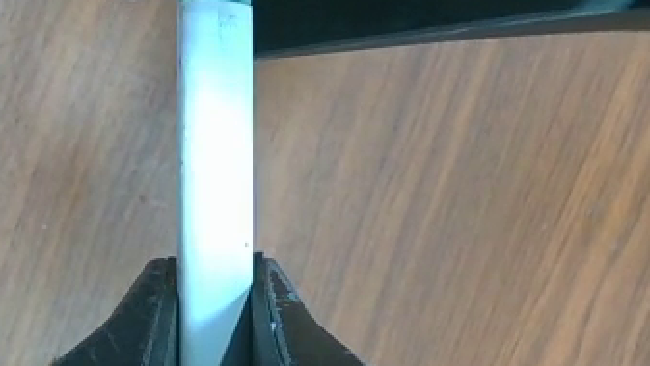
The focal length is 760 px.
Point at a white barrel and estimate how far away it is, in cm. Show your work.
Pixel: (216, 133)
Edge pixels: (178, 271), (251, 271)
Apparent span = 251 - 178 = 73 px
Physical span ≈ 1.2 cm
Distance = focal length × physical span / apparent span = 760 × 1.2 / 73 = 12.5 cm
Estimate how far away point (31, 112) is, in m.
0.249
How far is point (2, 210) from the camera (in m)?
0.250
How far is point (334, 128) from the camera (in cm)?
28.0
